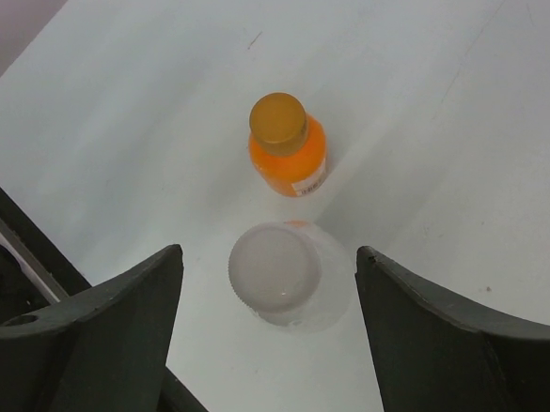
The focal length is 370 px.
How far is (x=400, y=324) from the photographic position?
0.322ft

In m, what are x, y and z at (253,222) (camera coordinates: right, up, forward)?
(-0.021, -0.017, 0.363)

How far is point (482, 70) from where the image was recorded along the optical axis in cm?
35.4

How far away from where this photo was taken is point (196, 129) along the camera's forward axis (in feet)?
1.294

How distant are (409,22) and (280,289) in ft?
1.166

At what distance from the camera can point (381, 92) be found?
0.368 meters

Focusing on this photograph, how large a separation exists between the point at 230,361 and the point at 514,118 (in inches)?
13.70

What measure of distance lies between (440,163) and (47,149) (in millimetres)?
427

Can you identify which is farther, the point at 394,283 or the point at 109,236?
the point at 109,236

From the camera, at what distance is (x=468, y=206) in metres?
0.332

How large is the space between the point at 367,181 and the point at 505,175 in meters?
0.122

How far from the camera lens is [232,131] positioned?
1.268 ft

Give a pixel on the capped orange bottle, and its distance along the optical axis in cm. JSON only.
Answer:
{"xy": [290, 163], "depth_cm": 28.1}

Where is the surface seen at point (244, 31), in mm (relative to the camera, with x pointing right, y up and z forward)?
(-33, 193, 408)

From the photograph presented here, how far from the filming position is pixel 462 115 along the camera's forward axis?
349mm

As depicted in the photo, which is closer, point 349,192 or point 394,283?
point 394,283

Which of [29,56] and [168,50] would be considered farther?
[29,56]

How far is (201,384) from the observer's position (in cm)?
34.1
